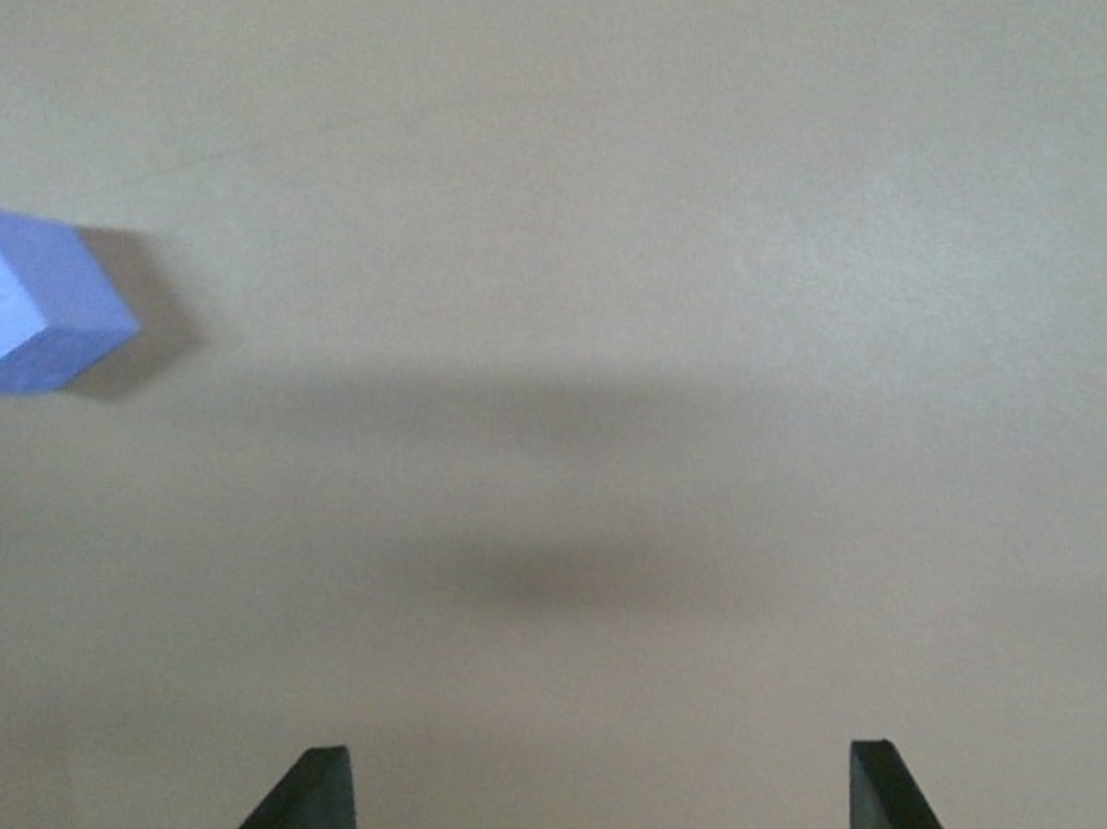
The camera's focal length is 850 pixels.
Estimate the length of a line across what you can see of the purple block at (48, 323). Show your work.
True size ≈ 8.1 cm
Opposite edges: (48, 221), (48, 389)
Size in the image = 389 - 221 = 168 px
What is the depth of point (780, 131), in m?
0.380
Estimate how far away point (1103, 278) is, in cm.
37.6
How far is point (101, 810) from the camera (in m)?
0.462
